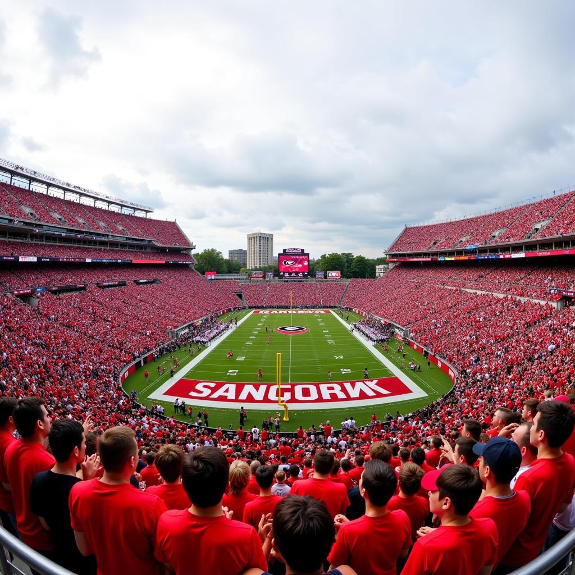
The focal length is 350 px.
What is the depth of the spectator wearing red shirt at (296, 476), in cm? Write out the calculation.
Edge pixels: (291, 464), (290, 486)
Actual size: about 36.2 cm
Size in the image = sqrt((291 - 290)^2 + (486 - 464)^2) = 22 px
Depth = focal length * actual size / size in the image = 350 * 36.2 / 22 = 575.9 cm
